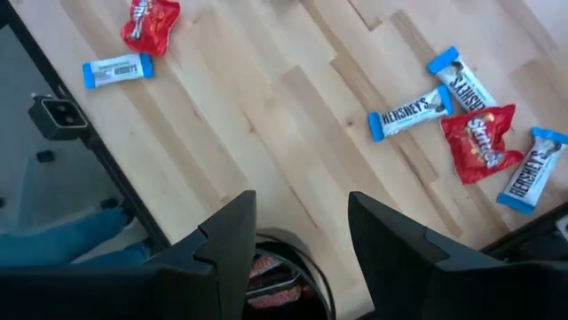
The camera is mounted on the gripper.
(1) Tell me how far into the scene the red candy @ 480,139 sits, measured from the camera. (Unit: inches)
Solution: It's about 12.0 in away.
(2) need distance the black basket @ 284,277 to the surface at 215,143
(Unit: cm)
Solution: I get 18.4 cm.
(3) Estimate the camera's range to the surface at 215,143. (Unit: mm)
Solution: Close to 372 mm.
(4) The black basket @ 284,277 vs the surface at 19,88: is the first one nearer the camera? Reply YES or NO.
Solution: YES
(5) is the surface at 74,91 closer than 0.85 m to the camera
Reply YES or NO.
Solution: YES
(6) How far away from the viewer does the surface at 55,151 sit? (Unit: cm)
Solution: Maybe 144.9 cm.
